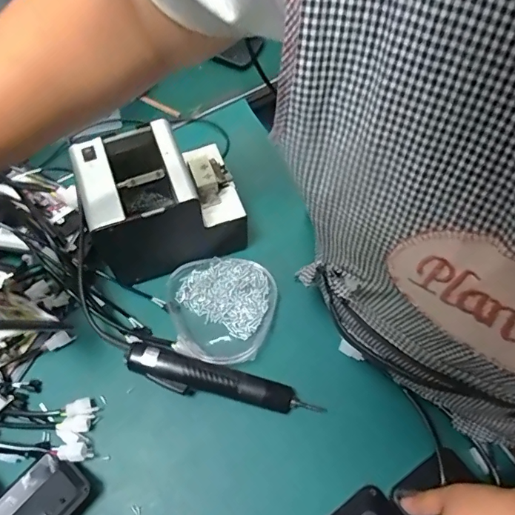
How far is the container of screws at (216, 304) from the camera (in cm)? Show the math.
Opposite edges: (167, 303), (277, 303)
Actual size across the view ≈ 14.2 cm
Size in pixels = 277 − 167 = 110 px
Focal length ≈ 450 px
Distance = focal length × actual size / size in pixels = 450 × 14.2 / 110 = 58.1 cm
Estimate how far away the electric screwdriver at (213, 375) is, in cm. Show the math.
Opposite edges: (128, 352), (323, 411)
Actual size across the view ≈ 24.4 cm
Size in pixels = √((323 − 128)² + (411 − 352)²) = 204 px
Distance = focal length × actual size / size in pixels = 450 × 24.4 / 204 = 53.8 cm
